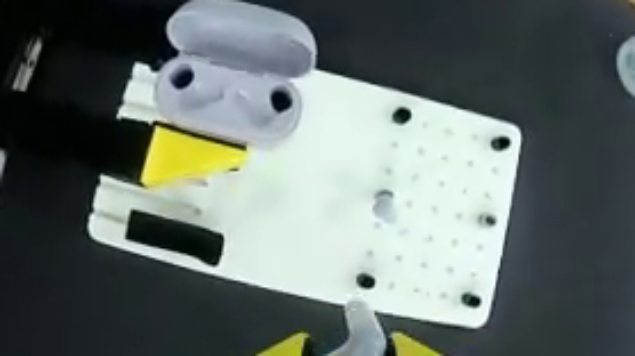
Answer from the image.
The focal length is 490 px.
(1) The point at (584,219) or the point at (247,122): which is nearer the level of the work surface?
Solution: the point at (584,219)
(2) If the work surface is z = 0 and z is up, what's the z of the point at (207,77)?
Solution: about 189 mm
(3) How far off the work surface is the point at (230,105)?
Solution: about 188 mm
